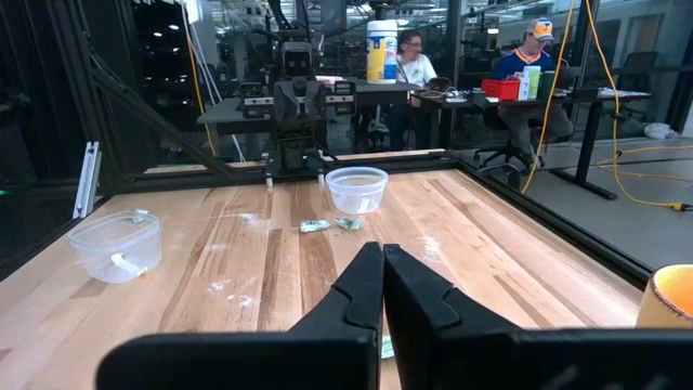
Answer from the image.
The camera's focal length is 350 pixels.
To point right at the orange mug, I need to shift 176mm right and 83mm down.
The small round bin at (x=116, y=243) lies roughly 397mm from the fingertips.
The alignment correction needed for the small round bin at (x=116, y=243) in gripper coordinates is 278mm left and 132mm down.
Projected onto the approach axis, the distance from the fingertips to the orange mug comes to 75mm.
